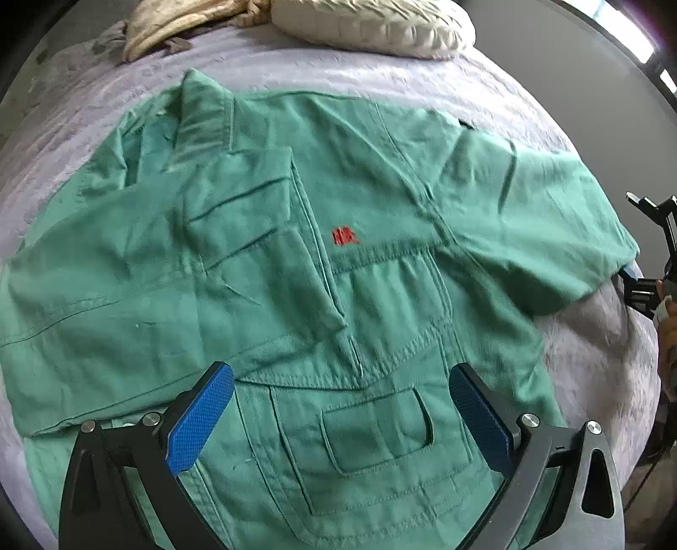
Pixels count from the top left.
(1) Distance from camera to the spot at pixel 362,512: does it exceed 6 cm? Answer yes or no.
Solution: yes
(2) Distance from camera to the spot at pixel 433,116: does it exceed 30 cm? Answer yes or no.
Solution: no
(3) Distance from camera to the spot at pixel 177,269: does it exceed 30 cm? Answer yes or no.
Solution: no
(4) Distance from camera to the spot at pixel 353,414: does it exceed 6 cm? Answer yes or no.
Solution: yes
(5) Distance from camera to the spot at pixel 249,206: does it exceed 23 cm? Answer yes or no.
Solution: no
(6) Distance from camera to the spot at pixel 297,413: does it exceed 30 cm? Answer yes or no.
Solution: no
